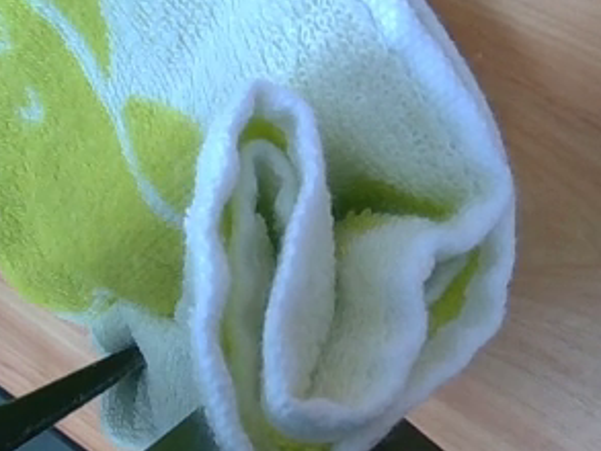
Question: Checking: how far is the point at (x=310, y=31) from my camera right now? Answer in cm.
Answer: 11.0 cm

Question: camera-to-point at (x=154, y=238) minus camera-to-point at (x=312, y=29)? Answer in cm.
Answer: 3.9 cm

Question: Where along the depth axis is the point at (x=15, y=314), counting from the camera? Answer in cm.
Answer: 23.6 cm

Question: I want to know how far the point at (x=277, y=169) is from the camera. Answer in cm.
Answer: 10.6 cm

Question: What is the depth value of the point at (x=353, y=345)? Answer in cm.
Answer: 9.9 cm

Question: distance camera the point at (x=583, y=355)
Answer in cm.
Answer: 12.5 cm

Question: What's the straight distance from the point at (x=277, y=169) over to the point at (x=154, y=238)? Answer in cm.
Answer: 5.0 cm

